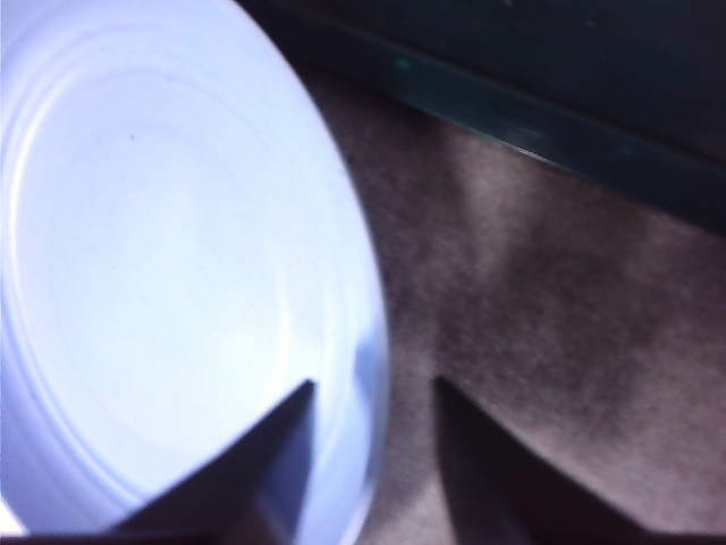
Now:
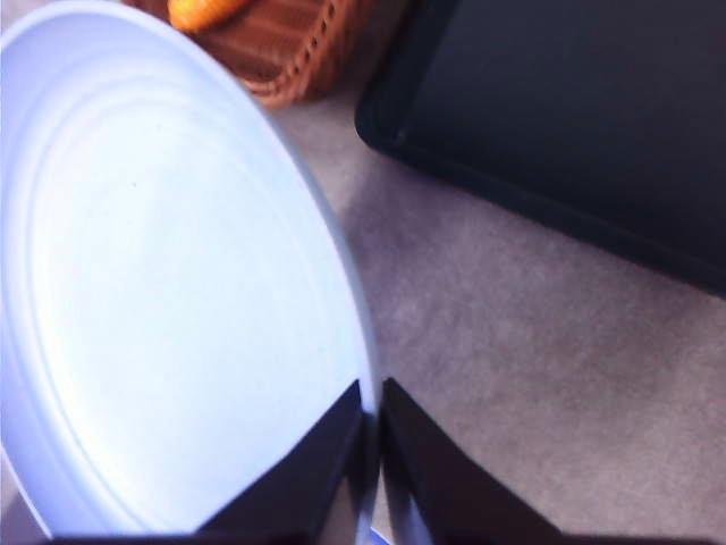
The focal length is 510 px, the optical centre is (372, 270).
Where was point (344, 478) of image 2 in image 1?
on the gripper
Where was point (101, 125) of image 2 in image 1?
out of view
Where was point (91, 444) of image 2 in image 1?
out of view
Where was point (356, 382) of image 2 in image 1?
on the gripper
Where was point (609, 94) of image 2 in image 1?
out of view
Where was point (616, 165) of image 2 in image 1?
out of view
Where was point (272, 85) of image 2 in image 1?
out of view
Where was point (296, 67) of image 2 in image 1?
out of view
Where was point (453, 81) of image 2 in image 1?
out of view
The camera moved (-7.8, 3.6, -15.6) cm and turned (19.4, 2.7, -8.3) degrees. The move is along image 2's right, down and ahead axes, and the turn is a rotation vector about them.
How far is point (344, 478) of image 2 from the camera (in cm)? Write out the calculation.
Match in image 1: it moves with the camera, so can't triangulate
Depth by eye ≈ 8.4 cm
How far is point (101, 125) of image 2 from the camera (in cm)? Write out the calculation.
Match in image 1: out of view, so can't triangulate
Depth by eye ≈ 15.8 cm
